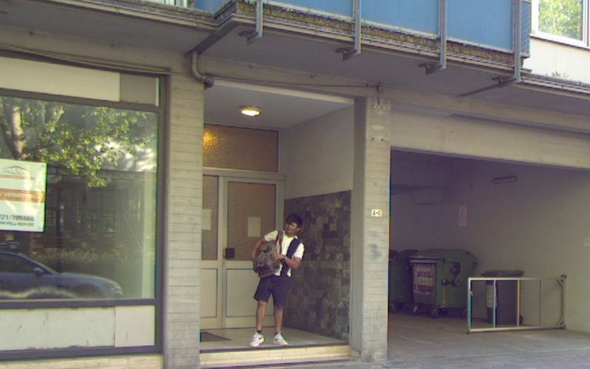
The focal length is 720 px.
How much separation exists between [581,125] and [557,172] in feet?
6.87

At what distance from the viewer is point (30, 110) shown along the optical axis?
8844 mm

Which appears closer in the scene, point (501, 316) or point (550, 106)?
point (550, 106)

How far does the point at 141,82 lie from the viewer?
842cm

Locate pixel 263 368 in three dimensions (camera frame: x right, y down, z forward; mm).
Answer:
(-366, 2115, 8513)

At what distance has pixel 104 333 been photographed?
8.04 meters

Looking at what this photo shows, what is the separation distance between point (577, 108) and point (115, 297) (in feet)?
24.4

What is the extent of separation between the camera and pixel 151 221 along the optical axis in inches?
329

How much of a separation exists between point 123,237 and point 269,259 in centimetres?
194

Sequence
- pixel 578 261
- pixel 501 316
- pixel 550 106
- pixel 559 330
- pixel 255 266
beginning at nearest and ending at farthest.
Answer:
pixel 255 266 → pixel 550 106 → pixel 559 330 → pixel 578 261 → pixel 501 316

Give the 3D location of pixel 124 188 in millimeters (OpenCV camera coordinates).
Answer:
(-2185, 71, 9587)

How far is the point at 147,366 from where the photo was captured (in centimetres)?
817

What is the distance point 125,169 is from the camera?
31.5ft

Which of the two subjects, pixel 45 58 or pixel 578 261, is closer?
pixel 45 58

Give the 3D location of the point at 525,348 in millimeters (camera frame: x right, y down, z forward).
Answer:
(3369, 2297, 10125)

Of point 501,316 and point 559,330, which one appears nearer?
point 559,330

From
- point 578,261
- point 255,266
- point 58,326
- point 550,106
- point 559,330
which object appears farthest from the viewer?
point 578,261

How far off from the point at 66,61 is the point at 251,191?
4.07 metres

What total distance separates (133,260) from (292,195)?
3.14m

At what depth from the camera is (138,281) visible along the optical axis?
8814 millimetres

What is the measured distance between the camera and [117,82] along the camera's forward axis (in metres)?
8.28

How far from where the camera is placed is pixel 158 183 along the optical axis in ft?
27.6

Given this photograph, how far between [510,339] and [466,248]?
4.76 meters
